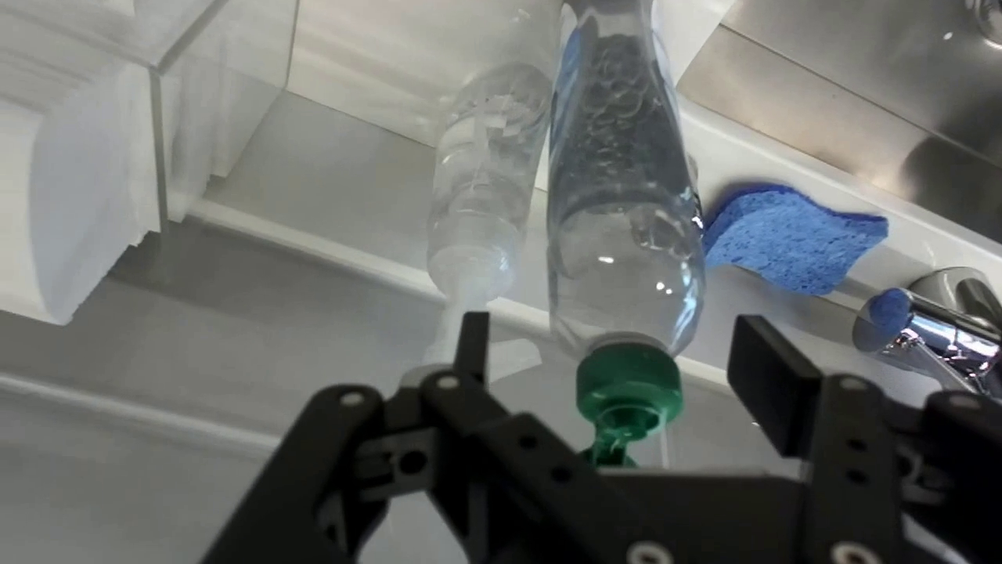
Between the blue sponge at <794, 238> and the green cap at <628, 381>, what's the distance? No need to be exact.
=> That's roughly 28 centimeters.
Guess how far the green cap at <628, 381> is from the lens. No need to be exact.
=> That's 16 centimeters.
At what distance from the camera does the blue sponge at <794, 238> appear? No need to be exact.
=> Its depth is about 38 centimeters.
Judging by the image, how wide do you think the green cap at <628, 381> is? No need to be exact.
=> The green cap at <628, 381>: about 3 centimeters.
